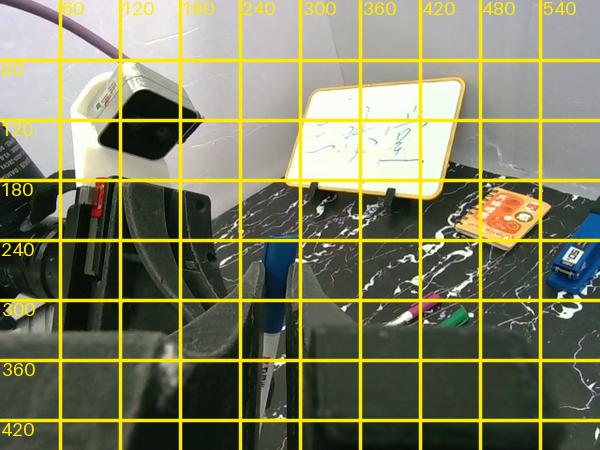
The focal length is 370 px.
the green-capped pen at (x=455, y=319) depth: 39.8 cm
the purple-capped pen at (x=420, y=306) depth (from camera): 42.6 cm
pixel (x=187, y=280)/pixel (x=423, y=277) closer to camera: Pixel (x=187, y=280)
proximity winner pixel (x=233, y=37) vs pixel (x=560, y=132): Pixel (x=560, y=132)
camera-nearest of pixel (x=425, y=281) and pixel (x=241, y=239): Pixel (x=425, y=281)
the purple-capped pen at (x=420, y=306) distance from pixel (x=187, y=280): 31.3 cm
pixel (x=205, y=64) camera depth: 66.4 cm
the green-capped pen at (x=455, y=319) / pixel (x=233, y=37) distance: 60.1 cm
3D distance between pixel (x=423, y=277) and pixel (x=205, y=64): 52.5 cm
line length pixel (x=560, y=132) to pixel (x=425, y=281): 28.7 cm
